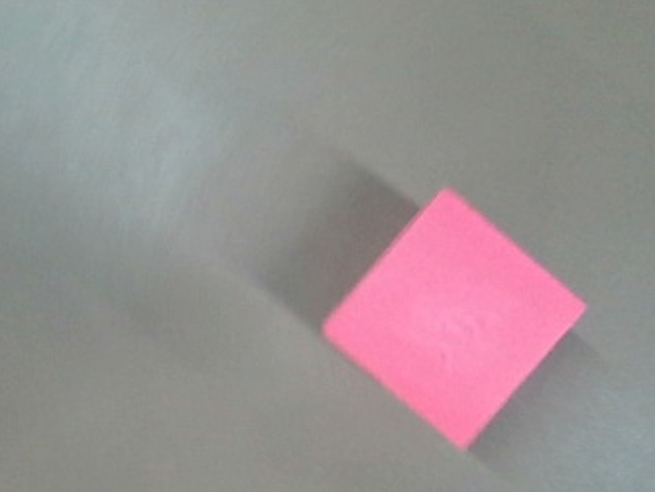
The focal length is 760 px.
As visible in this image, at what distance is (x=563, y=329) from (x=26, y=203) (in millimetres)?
214

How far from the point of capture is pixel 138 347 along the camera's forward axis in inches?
12.10

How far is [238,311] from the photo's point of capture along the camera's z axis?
1.012 ft

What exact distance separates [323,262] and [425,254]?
0.225ft

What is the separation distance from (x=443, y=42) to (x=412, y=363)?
5.41 inches

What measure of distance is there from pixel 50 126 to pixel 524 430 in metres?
0.23

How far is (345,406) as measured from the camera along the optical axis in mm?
305

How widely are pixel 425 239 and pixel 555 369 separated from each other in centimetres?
9.6

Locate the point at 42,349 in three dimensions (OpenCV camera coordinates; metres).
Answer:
(-0.119, 0.043, 0.307)

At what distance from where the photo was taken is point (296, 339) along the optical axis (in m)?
0.31

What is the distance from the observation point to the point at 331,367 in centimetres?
30.7

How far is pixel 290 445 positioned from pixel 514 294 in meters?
0.11

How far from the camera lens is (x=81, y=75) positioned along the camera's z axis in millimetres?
314

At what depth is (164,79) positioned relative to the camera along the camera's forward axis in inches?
12.38

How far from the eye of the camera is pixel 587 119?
1.028 feet

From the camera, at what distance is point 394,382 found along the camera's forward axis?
0.25m

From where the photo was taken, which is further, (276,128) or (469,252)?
(276,128)

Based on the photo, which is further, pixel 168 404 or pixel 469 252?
pixel 168 404

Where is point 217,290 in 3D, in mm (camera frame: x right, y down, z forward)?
(-45, 18, 309)

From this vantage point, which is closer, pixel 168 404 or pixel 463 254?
pixel 463 254

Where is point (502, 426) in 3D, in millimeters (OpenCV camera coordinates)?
(70, 72, 304)
